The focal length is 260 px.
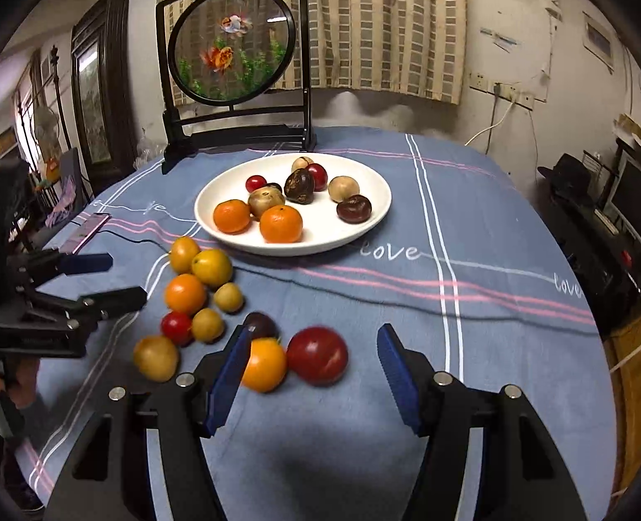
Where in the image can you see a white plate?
(377,217)

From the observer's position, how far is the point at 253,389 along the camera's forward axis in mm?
153

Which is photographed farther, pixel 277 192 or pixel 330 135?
pixel 330 135

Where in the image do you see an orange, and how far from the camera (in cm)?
(262, 365), 15.0 cm

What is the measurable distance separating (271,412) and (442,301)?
170 mm

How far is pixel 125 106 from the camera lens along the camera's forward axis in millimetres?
987

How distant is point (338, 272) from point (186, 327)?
149 mm

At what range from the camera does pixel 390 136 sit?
21.59 inches

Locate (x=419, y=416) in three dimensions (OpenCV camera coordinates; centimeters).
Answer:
(3.0, 4.7, 6.2)

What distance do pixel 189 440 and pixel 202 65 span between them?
0.623 m

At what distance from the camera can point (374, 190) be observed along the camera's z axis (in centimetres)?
33.4

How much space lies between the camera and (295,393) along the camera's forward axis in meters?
0.161

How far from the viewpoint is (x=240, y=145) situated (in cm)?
55.9

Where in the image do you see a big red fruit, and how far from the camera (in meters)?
(318, 355), 0.153 meters

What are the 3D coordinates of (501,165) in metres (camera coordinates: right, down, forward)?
(0.851, -0.451, 0.913)

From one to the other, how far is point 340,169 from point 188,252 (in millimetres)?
262

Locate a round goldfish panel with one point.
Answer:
[231,47]

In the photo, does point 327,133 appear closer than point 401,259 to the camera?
No

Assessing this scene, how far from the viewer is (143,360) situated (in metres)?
0.148

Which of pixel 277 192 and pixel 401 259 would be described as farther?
pixel 277 192

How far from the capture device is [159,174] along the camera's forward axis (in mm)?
484
